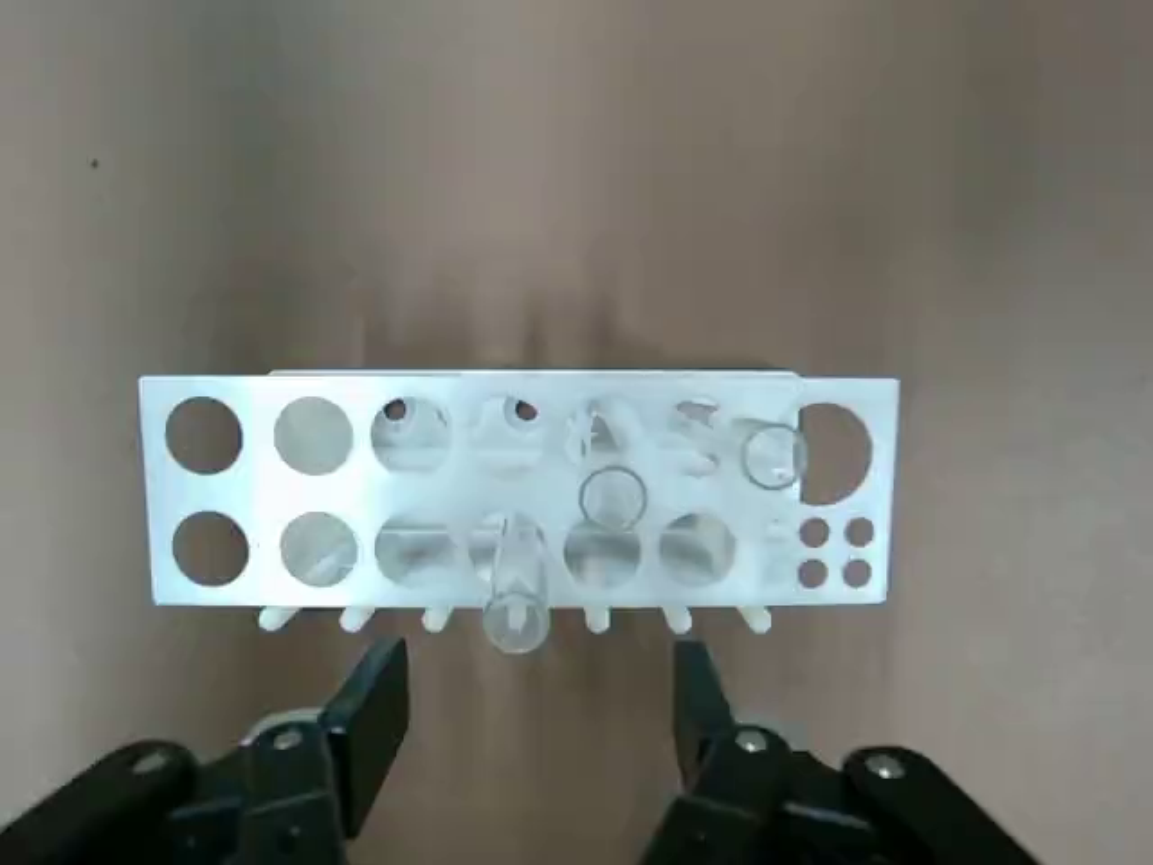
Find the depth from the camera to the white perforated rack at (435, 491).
204 mm.
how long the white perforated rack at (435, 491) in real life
220 mm.
